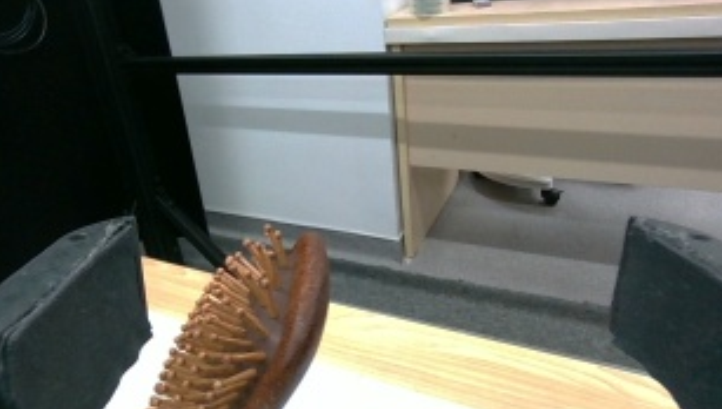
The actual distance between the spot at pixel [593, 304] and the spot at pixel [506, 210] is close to 54.1 cm.
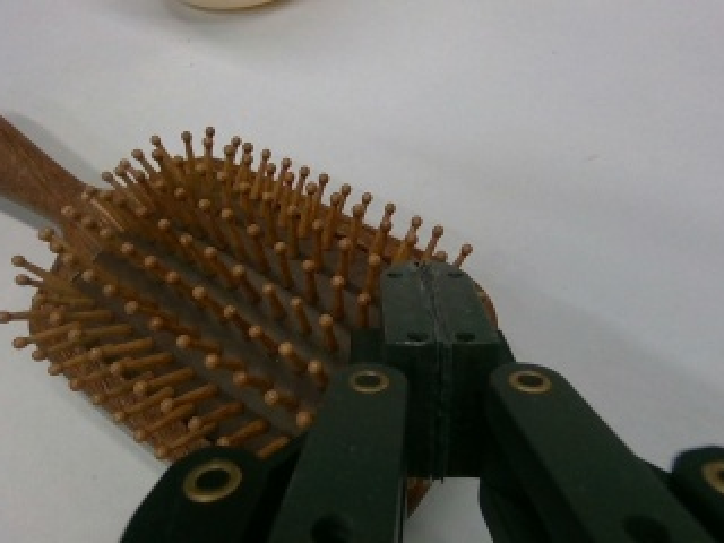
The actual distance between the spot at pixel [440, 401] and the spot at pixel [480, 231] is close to 9.5 cm.
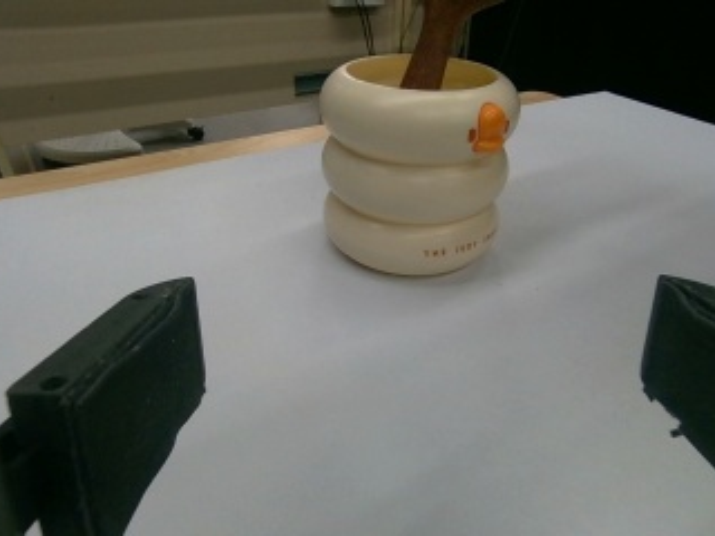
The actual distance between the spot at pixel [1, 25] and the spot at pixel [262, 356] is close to 125.7 cm.
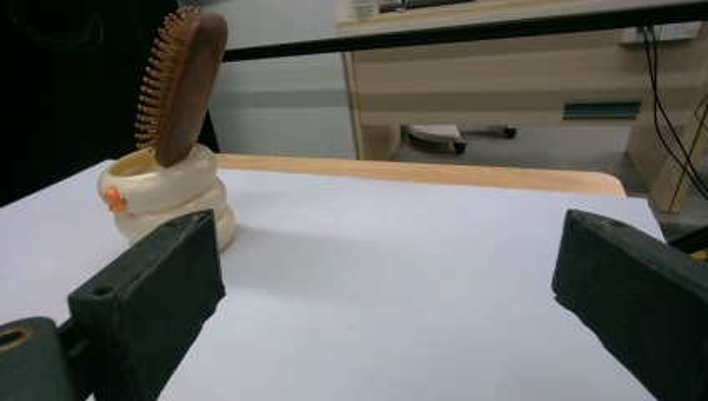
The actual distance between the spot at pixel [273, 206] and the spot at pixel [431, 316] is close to 24.3 cm.
